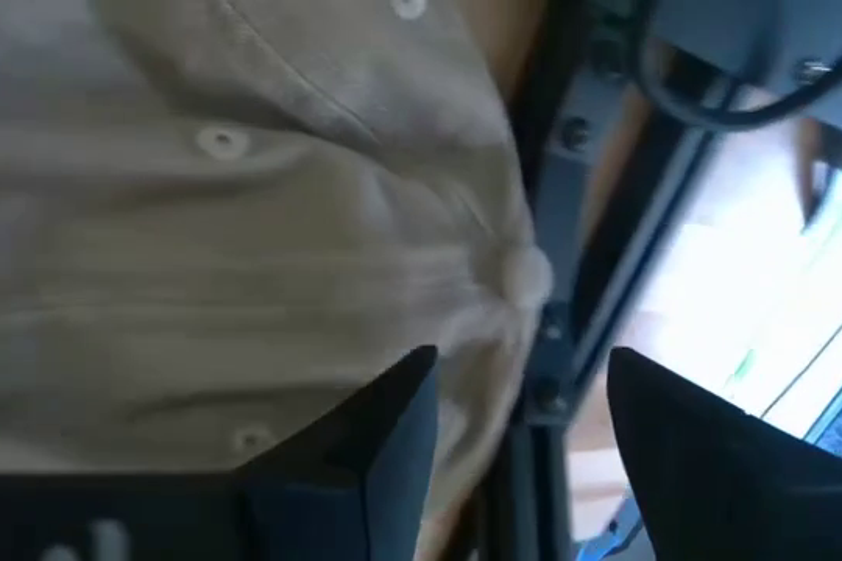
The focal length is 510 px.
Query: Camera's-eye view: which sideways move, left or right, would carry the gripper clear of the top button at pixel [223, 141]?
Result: right
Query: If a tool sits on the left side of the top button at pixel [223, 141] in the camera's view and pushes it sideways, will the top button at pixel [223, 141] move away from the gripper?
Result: no
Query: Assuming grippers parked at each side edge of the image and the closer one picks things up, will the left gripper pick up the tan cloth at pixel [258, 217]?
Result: yes
